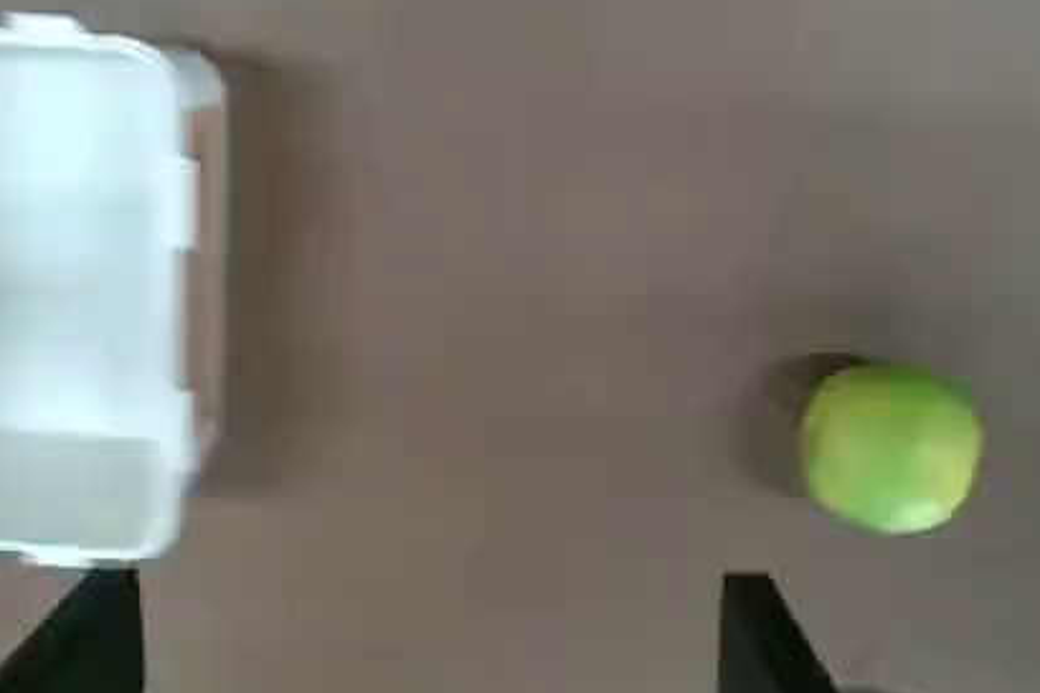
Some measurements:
Q1. Does the green apple near <891, 448> stretch wider than 20 cm?
A1. No.

Q2. Distance of the green apple near <891, 448> from the lens, in centimeters?
A2. Roughly 45.3 cm.

